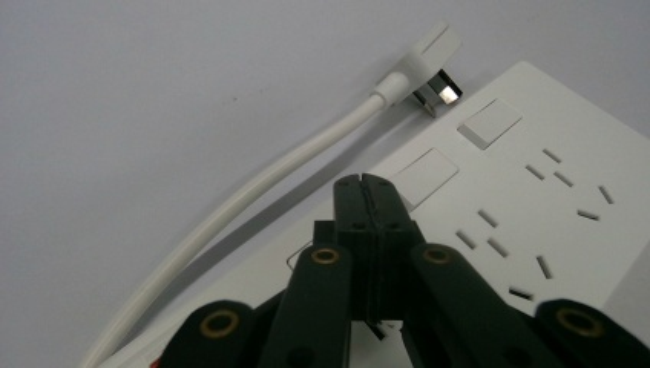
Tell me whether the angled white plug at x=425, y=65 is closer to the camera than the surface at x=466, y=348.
No.
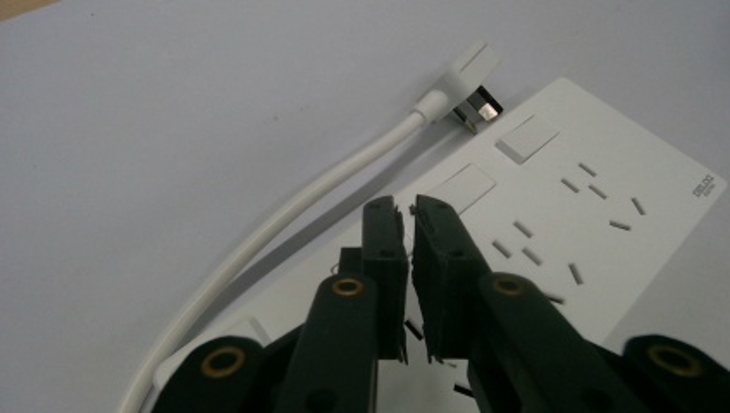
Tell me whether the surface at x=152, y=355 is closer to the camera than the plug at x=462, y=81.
Yes.
